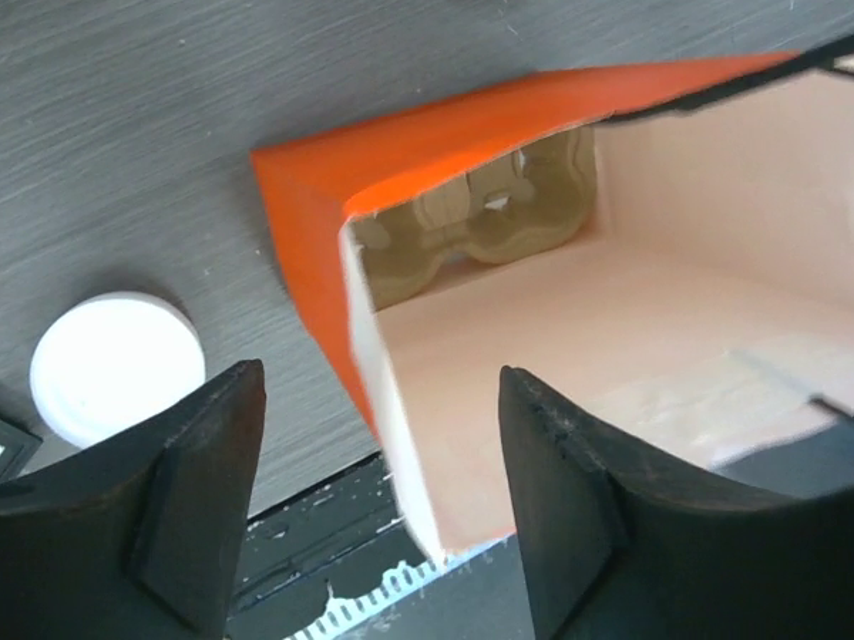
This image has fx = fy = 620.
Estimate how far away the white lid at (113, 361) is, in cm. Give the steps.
Real size ≈ 9.2 cm
Edges: (35, 400), (190, 323)
Size in pixels = √((190 − 35)² + (400 − 323)²) = 173 px
Distance from the camera = focal length × real size ÷ size in pixels = 620 × 9.2 ÷ 173 = 33.0 cm
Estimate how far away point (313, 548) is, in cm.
46.3
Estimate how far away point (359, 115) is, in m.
0.396
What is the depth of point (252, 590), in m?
0.456
